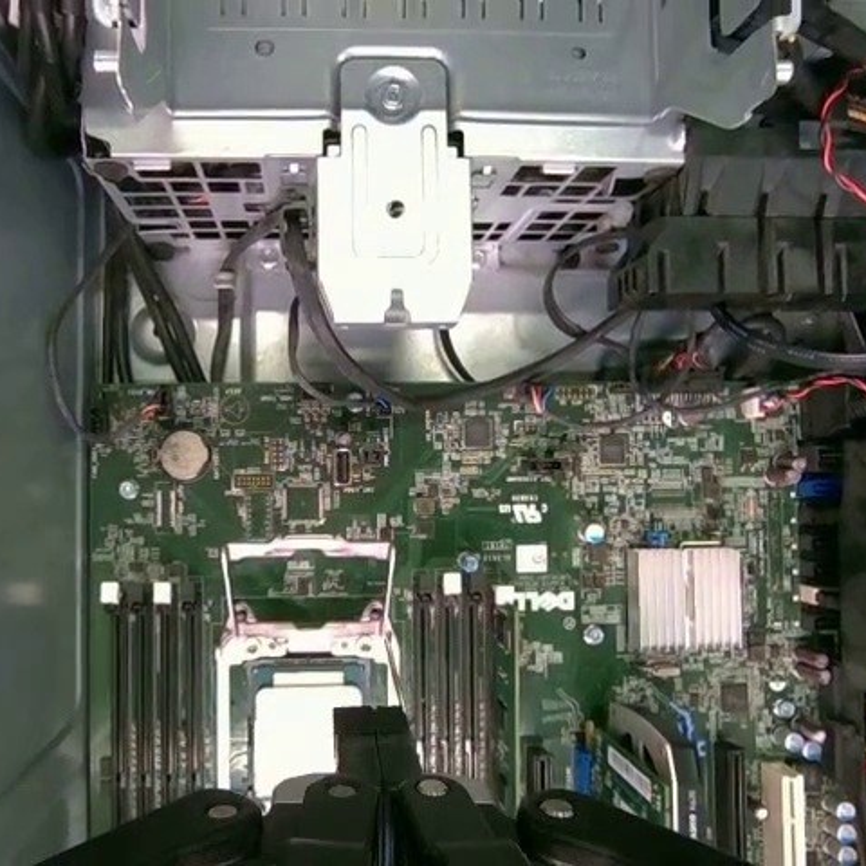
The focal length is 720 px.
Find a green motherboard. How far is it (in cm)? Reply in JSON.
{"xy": [560, 585], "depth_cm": 30.2}
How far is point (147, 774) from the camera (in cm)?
29.1
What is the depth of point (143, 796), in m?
0.291
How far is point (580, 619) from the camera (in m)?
0.302
